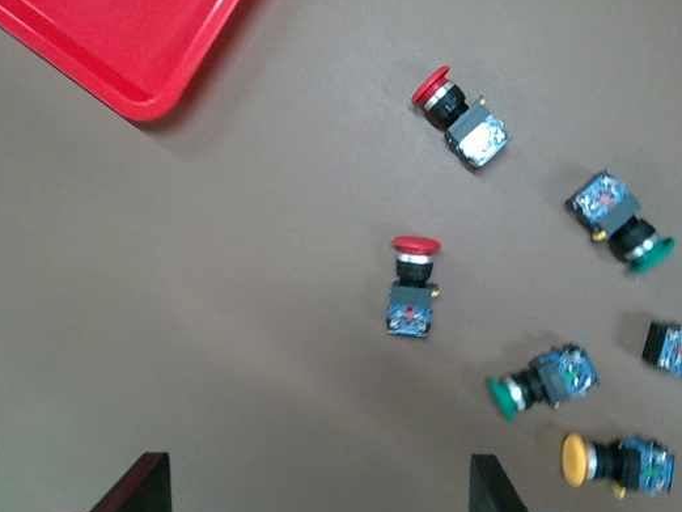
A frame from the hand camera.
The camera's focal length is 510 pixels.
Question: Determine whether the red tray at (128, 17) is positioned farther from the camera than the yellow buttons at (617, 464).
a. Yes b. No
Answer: a. Yes

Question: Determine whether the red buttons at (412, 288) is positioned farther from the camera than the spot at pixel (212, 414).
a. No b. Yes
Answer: a. No

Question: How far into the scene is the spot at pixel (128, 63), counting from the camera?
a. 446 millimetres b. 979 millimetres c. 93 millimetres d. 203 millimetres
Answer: a. 446 millimetres

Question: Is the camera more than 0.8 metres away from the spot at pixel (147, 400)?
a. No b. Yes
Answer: a. No

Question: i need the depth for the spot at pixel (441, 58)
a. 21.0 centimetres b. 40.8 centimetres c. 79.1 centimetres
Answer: b. 40.8 centimetres

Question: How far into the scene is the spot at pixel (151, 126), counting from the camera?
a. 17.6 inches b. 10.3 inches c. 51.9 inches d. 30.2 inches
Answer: a. 17.6 inches

